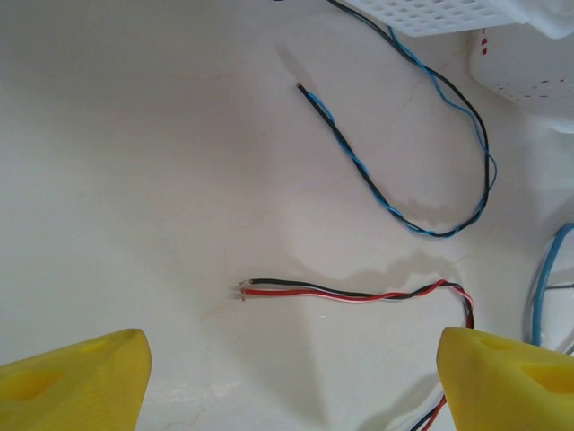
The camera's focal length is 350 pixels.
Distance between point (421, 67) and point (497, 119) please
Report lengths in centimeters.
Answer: ~12.2 cm
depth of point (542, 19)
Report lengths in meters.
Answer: ~0.193 m
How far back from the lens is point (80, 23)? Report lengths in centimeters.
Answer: ~17.0 cm
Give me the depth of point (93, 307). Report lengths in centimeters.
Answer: ~17.4 cm
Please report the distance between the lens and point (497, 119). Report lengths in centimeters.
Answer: ~35.8 cm
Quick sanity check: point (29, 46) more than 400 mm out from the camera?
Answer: no
